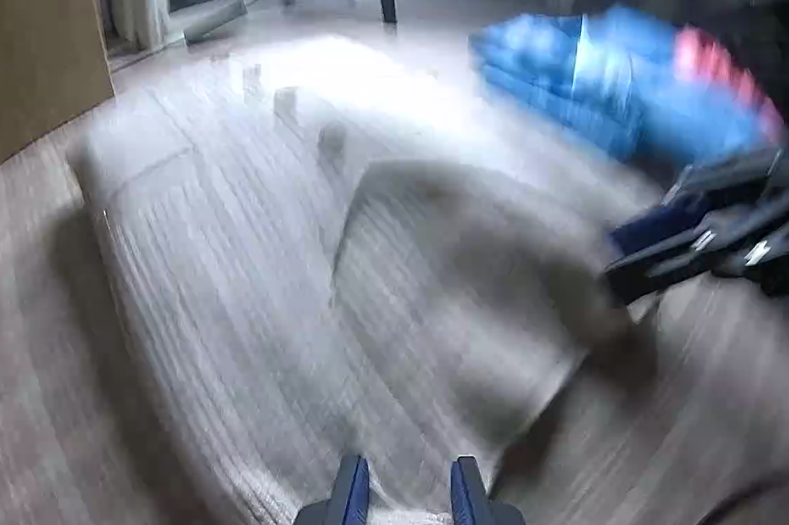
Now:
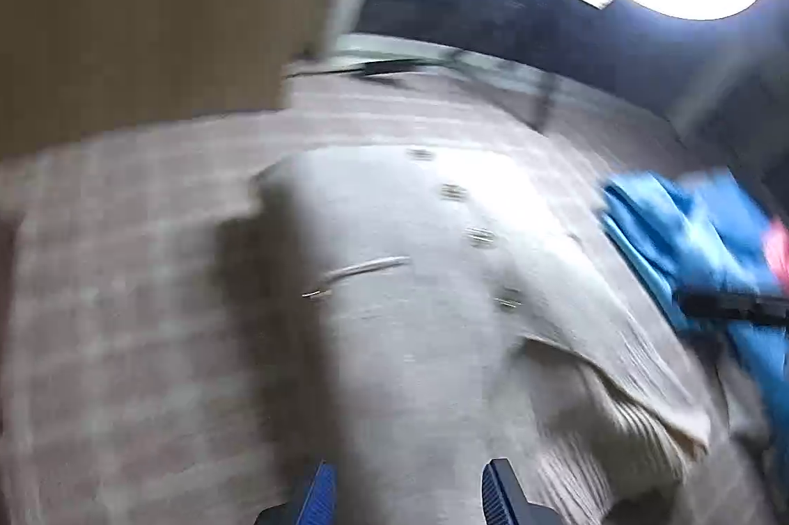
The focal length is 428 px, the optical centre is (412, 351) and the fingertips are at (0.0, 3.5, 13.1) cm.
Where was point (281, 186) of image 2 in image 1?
[79, 148]
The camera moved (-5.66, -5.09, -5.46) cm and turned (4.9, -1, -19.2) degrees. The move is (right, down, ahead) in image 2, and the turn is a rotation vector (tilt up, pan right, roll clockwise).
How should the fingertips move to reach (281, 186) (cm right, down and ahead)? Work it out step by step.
Same point in image 1: (79, 148)
Lens distortion: too large to triangulate
Depth ≈ 21.7 cm
Right of the camera ≈ -7.2 cm
Down from the camera ≈ -9.2 cm
From the fingertips = (right, down, depth) - fingertips = (-7.2, -9.2, 21.7) - (0.0, 3.5, 13.1) = (-7.2, -12.7, 8.6) cm
Between the fingers? no
